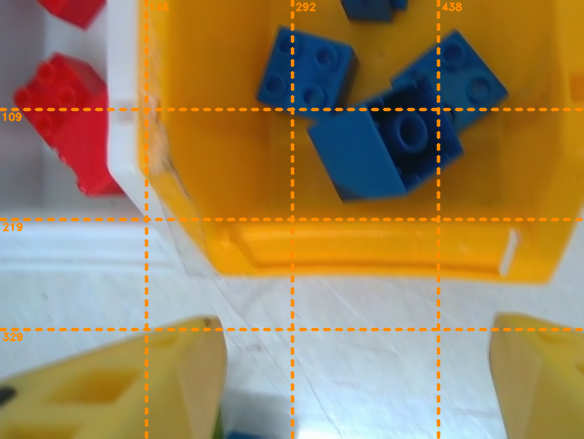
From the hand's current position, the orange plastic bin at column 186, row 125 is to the left.
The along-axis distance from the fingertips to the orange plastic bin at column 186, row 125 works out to 2.1 in.
